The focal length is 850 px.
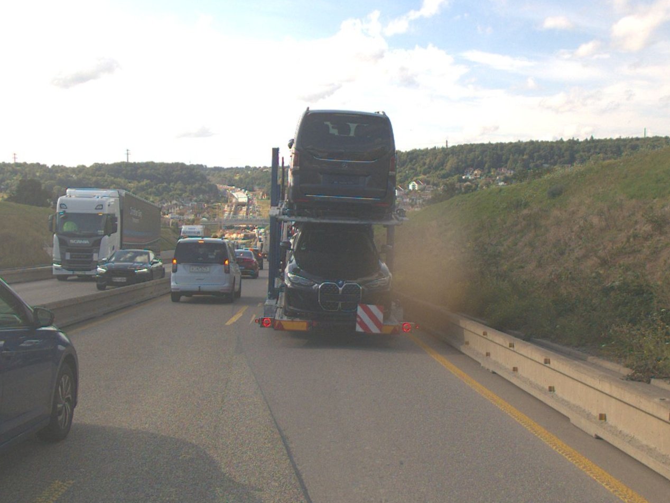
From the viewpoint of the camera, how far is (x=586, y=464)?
634 centimetres

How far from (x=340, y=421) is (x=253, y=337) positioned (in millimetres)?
7584

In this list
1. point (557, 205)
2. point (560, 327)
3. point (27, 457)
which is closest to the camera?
point (27, 457)

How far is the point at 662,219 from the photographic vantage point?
26.1 meters

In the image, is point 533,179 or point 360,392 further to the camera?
point 533,179

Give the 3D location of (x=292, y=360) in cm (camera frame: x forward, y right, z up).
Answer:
(1210, -60, -148)

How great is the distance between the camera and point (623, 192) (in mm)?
34628

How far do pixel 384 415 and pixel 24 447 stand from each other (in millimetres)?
3501

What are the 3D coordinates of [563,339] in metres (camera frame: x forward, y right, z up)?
(14.68, 3.93, -1.45)

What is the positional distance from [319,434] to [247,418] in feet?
3.05

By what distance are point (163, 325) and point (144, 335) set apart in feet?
7.35

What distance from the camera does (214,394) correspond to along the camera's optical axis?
927 cm

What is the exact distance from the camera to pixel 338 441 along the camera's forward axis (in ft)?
23.3

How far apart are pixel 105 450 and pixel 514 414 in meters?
3.95

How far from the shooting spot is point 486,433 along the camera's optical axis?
7.51m

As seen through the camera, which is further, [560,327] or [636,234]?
[636,234]

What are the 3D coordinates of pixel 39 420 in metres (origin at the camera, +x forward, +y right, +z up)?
(6.09, -2.11, -1.15)

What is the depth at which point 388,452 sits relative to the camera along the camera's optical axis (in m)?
6.69

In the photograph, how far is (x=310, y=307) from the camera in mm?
13789

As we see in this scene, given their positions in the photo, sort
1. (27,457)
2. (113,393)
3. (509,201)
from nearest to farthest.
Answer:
(27,457) → (113,393) → (509,201)

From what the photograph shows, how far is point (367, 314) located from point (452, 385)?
11.2 ft

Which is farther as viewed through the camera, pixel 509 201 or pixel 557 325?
pixel 509 201

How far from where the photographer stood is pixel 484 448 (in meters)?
6.82
